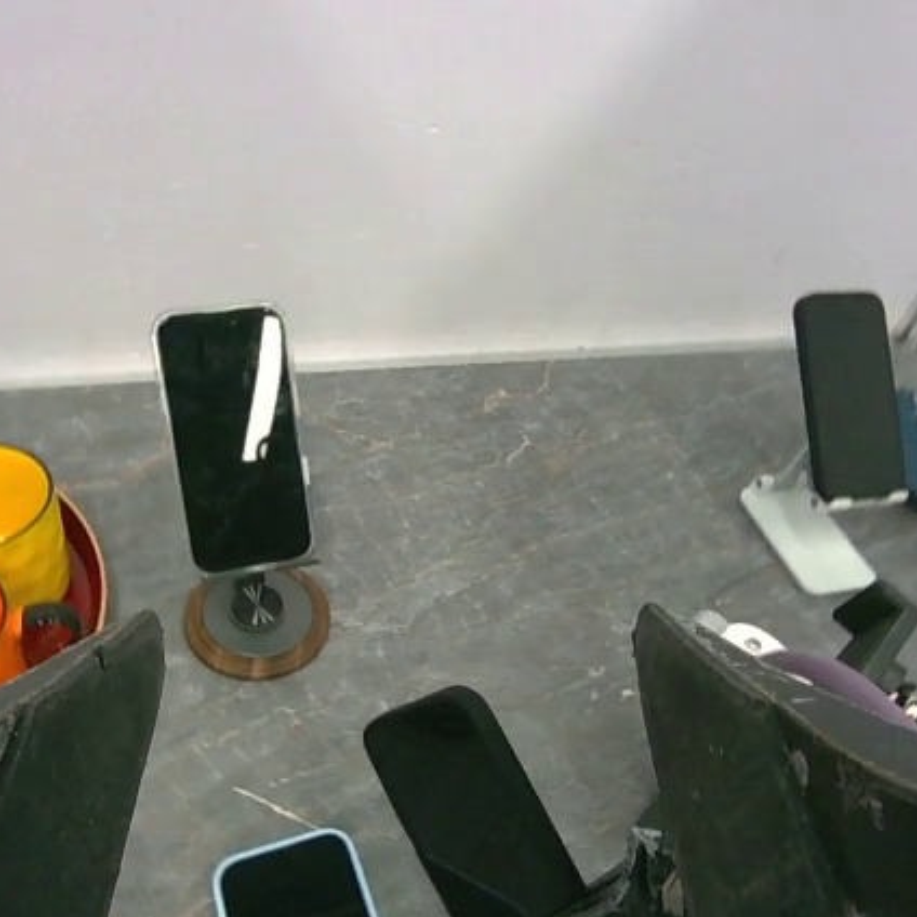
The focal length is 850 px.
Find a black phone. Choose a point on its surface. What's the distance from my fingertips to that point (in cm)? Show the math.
Where the fingertips would meet: pixel (400, 628), depth ~ 14.9 cm
Black phone: pixel (842, 325), depth ~ 60.1 cm
Ahead = object depth - fingertip depth = 60.1 - 14.9 = 45.2 cm
Right of the fingertips ~ 31.0 cm
Down from the fingertips ~ -15.9 cm
Distance = sqrt(ahead**2 + right**2 + down**2) = sqrt(45.2**2 + 31.0**2 + (-15.9)**2) = 57.1 cm
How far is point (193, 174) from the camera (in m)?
0.62
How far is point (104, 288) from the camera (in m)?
0.67
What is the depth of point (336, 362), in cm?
75.4
